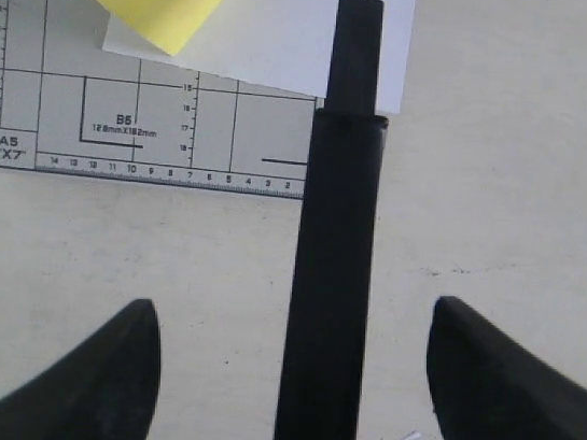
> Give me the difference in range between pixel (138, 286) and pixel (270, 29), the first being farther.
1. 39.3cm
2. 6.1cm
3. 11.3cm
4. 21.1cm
2.
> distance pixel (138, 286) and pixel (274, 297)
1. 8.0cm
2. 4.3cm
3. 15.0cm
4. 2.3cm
1.
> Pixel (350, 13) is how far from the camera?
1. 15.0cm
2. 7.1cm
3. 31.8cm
1.
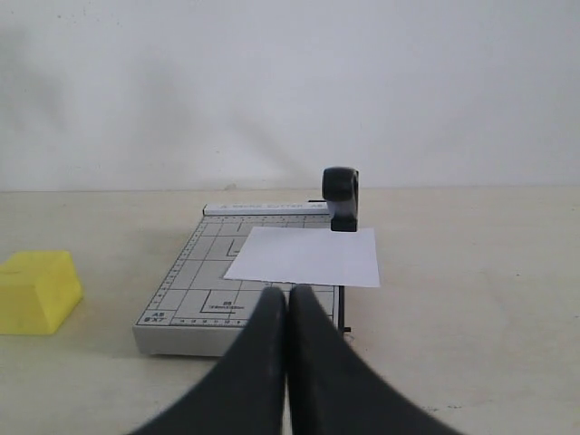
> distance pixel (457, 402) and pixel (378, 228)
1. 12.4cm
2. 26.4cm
2.
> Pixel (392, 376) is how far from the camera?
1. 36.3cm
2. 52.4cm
1.
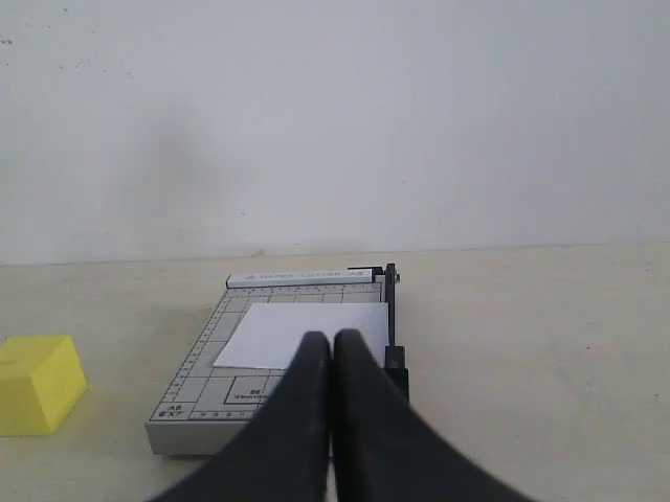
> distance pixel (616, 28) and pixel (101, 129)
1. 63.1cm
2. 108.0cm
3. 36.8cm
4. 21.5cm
1.
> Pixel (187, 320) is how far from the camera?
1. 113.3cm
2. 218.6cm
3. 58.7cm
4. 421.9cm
3.
